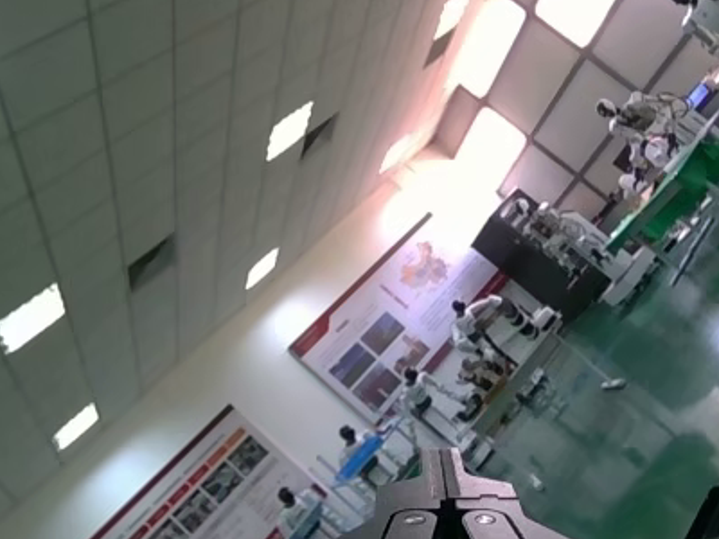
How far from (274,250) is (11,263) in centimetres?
394.1

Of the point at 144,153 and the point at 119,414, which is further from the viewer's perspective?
the point at 119,414

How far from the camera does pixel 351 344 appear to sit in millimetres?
9094

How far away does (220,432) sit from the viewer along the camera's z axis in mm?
8278

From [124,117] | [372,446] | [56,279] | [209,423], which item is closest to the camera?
[124,117]

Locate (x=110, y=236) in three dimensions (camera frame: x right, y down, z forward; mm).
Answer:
(-1890, -262, 5524)

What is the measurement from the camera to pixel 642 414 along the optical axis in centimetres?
440.8

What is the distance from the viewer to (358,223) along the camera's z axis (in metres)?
9.770

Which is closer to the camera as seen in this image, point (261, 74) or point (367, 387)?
point (261, 74)

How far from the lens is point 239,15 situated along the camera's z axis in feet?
15.654

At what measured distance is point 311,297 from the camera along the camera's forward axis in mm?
9288

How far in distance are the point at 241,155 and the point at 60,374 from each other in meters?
2.510

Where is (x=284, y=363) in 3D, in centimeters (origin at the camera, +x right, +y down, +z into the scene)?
(-89.8, 113.9, 884.7)

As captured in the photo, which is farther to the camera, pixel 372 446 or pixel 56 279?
pixel 372 446

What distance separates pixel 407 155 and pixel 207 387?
408.0 centimetres

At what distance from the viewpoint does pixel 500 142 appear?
9.464 meters

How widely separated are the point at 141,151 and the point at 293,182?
2.644m

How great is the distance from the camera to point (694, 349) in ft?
14.312

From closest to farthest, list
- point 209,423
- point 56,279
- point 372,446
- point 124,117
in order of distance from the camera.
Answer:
point 124,117, point 56,279, point 372,446, point 209,423

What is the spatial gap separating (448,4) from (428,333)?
407.9 cm

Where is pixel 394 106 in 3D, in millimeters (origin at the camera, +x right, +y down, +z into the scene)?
(420, -1942, 8300)

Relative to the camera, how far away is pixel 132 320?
22.428ft

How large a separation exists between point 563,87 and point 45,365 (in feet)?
21.144
